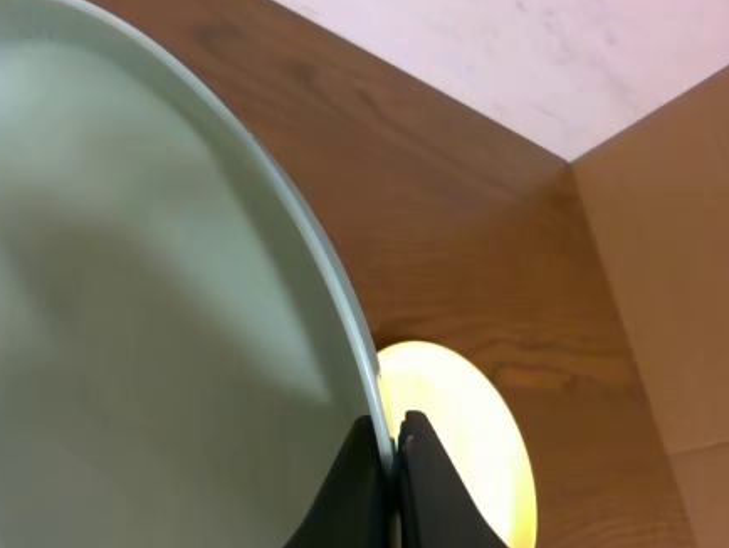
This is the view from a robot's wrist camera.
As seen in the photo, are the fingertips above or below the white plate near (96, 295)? below
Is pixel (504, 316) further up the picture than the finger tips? yes
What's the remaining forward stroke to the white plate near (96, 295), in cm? 4.2
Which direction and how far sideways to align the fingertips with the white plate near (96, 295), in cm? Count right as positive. -6.7
